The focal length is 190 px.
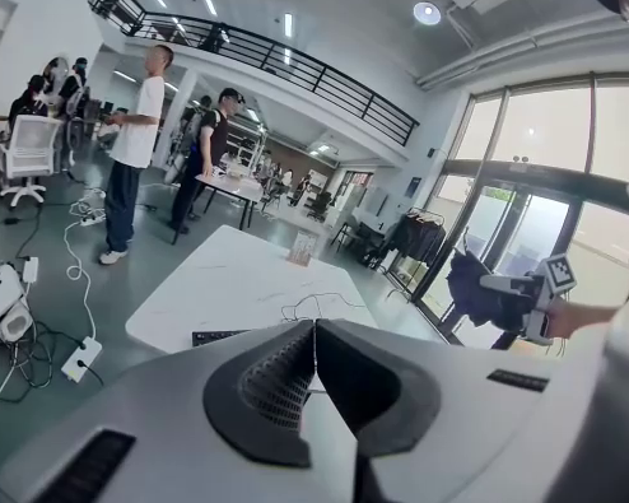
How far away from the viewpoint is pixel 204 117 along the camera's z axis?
1506 mm

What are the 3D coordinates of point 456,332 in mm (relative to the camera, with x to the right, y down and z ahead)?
(1988, 1206, 2324)

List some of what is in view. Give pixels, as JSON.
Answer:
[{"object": "keyboard", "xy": [214, 338]}]

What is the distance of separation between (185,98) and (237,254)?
4.69m

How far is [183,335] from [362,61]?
5741mm

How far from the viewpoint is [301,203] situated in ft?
18.67

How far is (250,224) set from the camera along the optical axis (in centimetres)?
301.9

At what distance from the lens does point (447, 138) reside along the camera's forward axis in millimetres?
3118

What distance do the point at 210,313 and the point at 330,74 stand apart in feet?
16.75

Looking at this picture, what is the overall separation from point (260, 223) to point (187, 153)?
1997 mm

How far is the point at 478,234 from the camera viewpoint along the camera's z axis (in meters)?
2.45

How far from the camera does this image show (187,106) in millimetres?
3198

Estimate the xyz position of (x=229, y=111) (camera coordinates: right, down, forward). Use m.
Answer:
(-0.950, -1.534, 1.688)

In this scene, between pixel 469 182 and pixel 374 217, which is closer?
pixel 469 182

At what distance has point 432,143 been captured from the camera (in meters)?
3.42

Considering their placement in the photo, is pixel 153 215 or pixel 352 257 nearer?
pixel 153 215

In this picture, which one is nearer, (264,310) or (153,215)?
(264,310)

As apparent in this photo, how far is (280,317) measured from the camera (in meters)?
0.54
